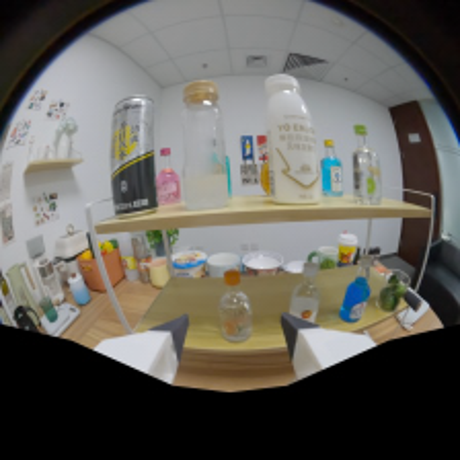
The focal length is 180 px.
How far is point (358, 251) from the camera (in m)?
0.60
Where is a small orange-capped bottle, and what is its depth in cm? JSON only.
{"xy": [235, 313], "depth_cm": 18.8}
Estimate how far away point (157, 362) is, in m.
0.06
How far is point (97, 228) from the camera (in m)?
0.16
